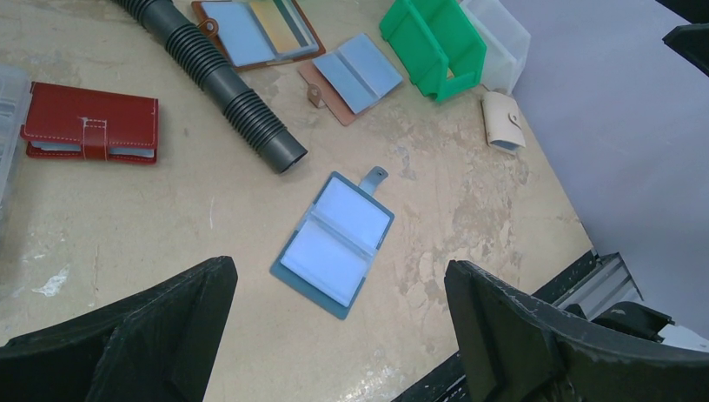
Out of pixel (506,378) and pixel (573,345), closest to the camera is pixel (573,345).
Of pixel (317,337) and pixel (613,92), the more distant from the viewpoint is pixel (613,92).
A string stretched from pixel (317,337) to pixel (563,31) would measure 71 cm.
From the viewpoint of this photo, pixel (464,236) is 57 cm away.
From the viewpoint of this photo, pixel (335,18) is 60 cm away.
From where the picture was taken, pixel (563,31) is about 71 cm away.
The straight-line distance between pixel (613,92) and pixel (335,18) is 51 cm.
